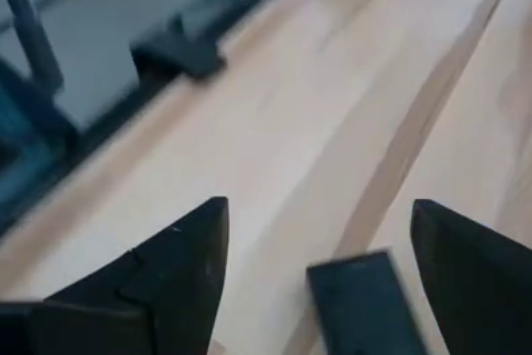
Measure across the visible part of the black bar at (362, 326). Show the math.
Physical size: about 3.3 cm
Edges: (323, 337), (411, 314)
Size in the image = sqrt((411 - 323)^2 + (337 - 314)^2) = 91 px
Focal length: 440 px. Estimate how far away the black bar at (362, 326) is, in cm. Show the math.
Distance from the camera = focal length * physical size / size in the image = 440 * 3.3 / 91 = 16.0 cm
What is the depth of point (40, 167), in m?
0.22
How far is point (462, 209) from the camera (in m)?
0.20
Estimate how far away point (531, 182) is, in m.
0.21
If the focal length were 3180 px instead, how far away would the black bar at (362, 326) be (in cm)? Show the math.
Distance from the camera = focal length * physical size / size in the image = 3180 * 3.3 / 91 = 115.3 cm
